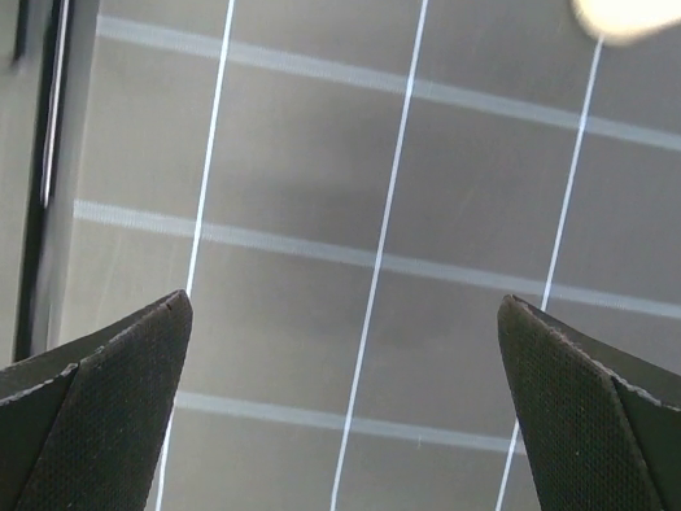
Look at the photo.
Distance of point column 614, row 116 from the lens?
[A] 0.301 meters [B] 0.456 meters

A

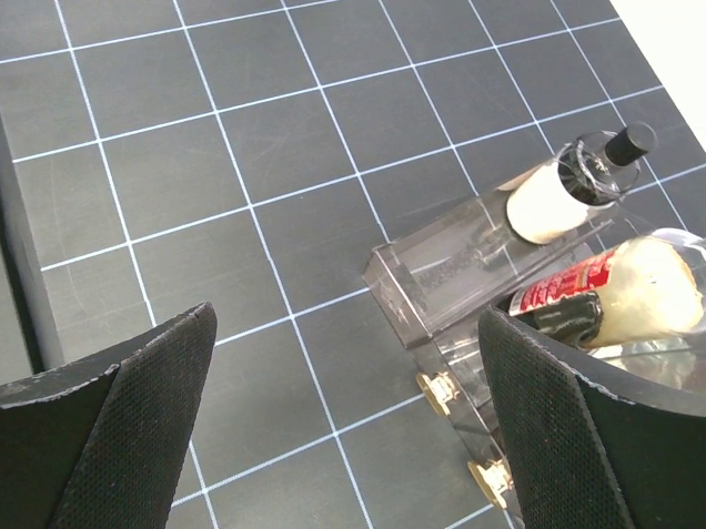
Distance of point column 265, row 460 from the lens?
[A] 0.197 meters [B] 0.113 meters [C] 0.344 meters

C

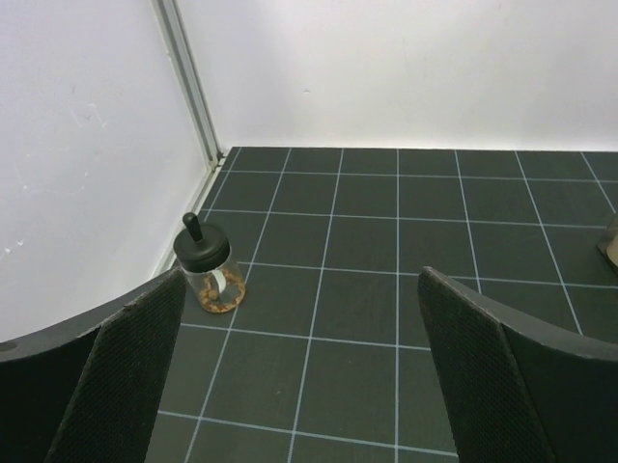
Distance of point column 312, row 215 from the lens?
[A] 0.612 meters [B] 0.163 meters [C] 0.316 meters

A

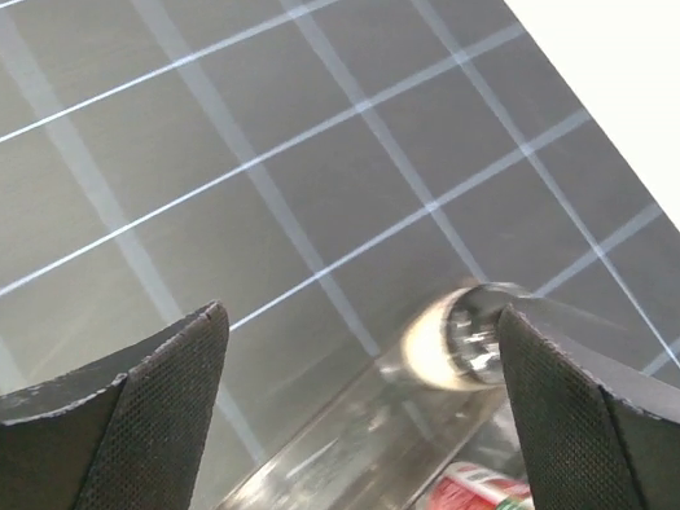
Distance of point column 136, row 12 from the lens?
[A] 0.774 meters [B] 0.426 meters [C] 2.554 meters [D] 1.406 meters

B

